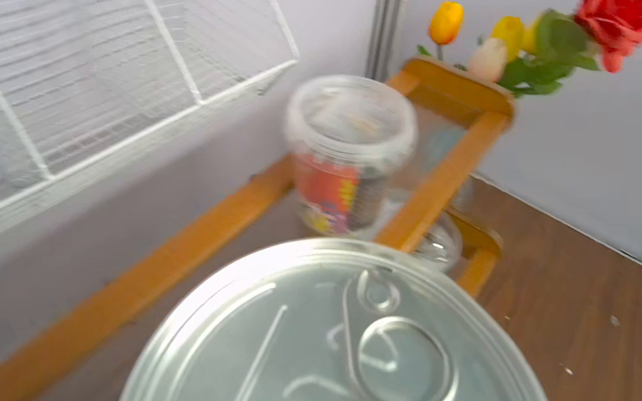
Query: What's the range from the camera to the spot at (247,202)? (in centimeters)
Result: 26.7
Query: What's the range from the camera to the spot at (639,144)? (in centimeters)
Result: 64.2
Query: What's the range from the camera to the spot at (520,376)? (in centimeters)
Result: 7.3
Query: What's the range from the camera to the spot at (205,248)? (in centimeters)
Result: 24.0
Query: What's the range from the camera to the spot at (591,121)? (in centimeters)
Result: 66.5
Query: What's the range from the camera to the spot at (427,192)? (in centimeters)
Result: 28.5
